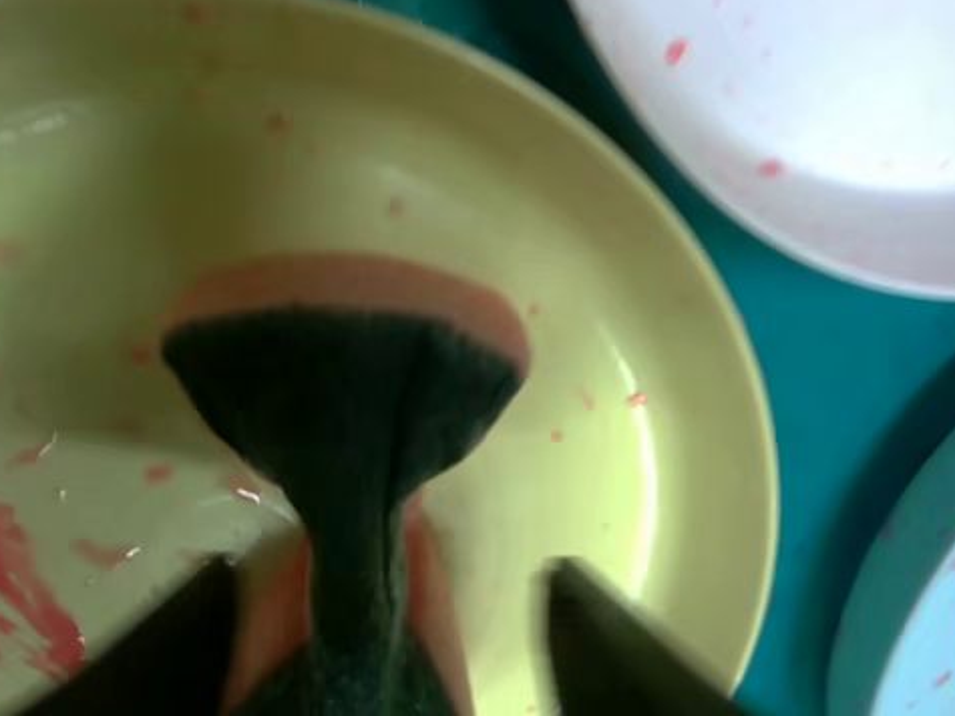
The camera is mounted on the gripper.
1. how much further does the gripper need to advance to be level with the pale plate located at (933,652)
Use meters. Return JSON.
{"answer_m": 0.033}
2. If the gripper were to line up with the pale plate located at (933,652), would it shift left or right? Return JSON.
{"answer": "right"}
